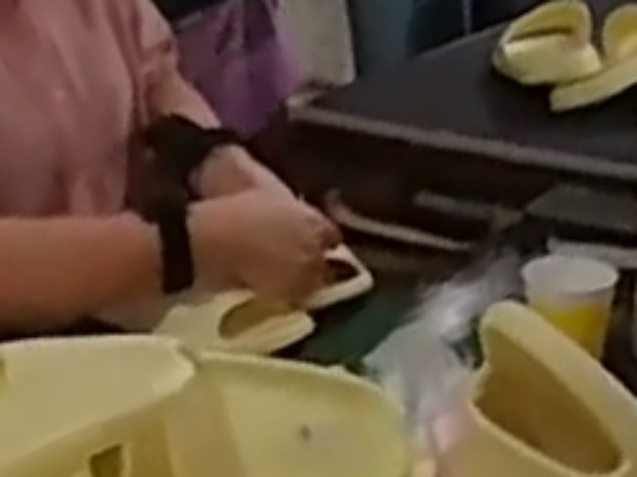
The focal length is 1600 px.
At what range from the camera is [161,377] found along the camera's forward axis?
26.23 inches

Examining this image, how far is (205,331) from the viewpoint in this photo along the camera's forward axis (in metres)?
1.307

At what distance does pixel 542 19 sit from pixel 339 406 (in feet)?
3.574

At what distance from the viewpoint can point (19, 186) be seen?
4.685 ft

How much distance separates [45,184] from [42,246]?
7.36 inches

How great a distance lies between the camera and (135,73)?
5.283ft

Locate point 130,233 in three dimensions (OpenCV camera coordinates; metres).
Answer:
(-0.153, -0.004, 1.304)

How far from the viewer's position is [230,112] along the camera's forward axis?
2111 millimetres

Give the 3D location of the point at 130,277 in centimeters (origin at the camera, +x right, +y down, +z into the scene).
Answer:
(-15.2, 3.1, 129.9)

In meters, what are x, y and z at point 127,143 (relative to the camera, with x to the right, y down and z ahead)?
(-0.187, -0.094, 1.579)

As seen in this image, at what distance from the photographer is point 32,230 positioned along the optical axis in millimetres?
1283

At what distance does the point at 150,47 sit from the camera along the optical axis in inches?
64.93

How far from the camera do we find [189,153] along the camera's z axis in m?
1.558

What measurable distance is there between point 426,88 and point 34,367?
5.135 feet

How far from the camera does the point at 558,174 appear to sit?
1.557 m
